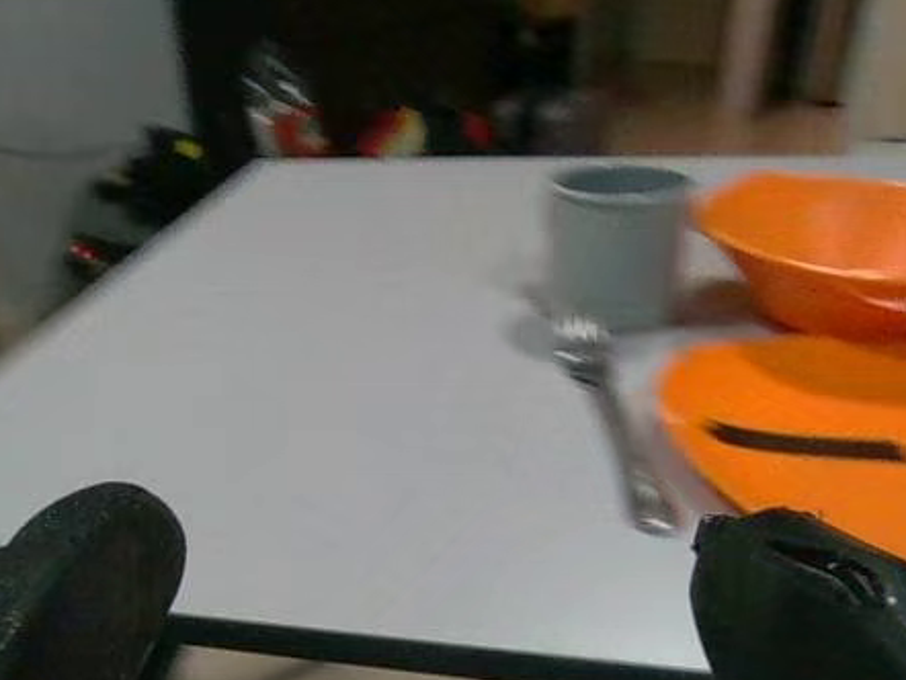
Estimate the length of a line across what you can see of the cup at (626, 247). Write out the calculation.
Actual size ≈ 7.3 cm
Endpoints: (550, 243), (679, 251)
Apparent size = √((679 − 550)² + (251 − 243)²) = 129 px
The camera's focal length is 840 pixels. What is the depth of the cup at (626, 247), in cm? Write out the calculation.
Depth = focal length × actual size ÷ apparent size = 840 × 7.3 ÷ 129 = 47.5 cm
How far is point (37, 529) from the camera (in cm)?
8.1
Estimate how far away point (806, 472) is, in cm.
36.4
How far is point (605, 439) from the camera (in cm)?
40.1
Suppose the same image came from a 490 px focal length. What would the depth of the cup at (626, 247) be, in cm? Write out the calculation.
Depth = focal length × actual size ÷ apparent size = 490 × 7.3 ÷ 129 = 27.7 cm
